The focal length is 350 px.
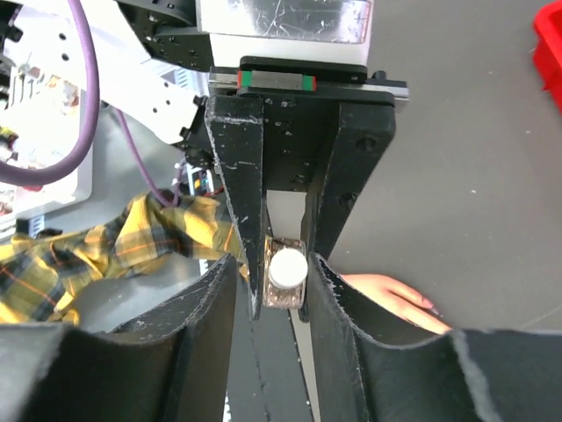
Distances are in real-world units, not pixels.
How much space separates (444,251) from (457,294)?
5.5cm

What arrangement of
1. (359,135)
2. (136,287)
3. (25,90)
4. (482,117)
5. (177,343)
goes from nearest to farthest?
(177,343)
(359,135)
(482,117)
(136,287)
(25,90)

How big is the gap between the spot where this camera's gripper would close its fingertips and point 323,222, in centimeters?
3.2

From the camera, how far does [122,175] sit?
66.2 cm

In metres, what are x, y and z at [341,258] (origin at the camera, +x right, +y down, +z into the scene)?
(0.085, 0.062, 0.488)

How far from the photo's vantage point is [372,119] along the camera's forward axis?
0.416ft

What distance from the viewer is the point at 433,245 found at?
1.489 ft

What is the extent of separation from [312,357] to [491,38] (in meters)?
0.53

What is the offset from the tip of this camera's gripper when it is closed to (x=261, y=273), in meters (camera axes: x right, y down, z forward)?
(-0.006, 0.010, 0.027)

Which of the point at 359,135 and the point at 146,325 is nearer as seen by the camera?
the point at 146,325

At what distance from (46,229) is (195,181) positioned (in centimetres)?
32.1

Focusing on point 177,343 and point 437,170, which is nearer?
point 177,343

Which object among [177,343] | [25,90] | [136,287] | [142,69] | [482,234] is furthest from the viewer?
[25,90]

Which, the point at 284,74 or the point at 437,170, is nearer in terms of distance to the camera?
the point at 284,74

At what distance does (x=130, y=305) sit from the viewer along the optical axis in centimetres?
57.7

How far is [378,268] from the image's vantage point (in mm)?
468

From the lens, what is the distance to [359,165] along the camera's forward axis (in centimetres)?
14.1

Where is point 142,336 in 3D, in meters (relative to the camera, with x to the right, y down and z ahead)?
(-0.028, 0.025, 0.069)

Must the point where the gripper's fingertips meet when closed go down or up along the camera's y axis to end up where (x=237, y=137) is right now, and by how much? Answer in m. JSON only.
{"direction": "up", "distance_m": 0.049}

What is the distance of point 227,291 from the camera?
11.9cm

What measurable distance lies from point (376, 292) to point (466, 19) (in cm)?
44.1

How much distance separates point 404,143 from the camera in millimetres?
504

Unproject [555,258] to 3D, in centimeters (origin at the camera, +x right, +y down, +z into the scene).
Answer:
(32.8, 5.3, 40.6)

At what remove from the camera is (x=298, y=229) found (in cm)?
52.2

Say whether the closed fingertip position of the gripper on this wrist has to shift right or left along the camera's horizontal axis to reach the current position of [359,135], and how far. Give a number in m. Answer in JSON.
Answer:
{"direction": "right", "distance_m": 0.033}

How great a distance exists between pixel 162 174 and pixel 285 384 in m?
0.41

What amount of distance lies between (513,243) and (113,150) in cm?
69.8
